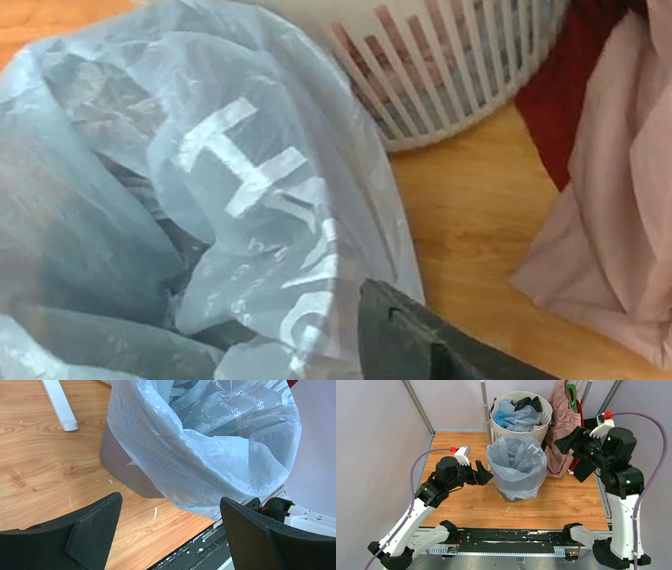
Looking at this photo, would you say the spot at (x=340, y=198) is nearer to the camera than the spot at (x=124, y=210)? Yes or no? yes
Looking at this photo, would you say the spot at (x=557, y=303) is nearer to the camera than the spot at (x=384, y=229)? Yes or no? no
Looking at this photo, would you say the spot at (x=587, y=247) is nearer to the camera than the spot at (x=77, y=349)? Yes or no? no
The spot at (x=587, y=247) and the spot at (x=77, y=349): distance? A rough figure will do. about 36 centimetres
